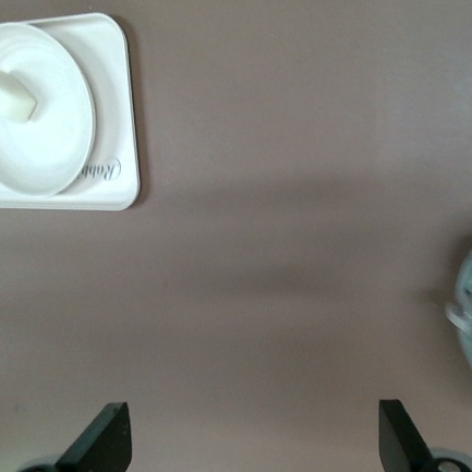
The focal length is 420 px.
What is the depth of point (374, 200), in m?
0.442
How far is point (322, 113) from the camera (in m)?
0.435
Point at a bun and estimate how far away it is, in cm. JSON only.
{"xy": [11, 95], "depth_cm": 49.1}
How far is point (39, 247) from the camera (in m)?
0.580
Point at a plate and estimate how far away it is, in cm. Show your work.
Pixel: (46, 150)
Edges: (26, 24), (26, 193)
Span in the image = 193 - 24 = 169 px
Real span ≈ 20.1 cm
Depth = focal length * real span / span in the image = 420 * 20.1 / 169 = 50.0 cm
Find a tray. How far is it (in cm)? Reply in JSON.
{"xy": [115, 110], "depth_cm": 49.5}
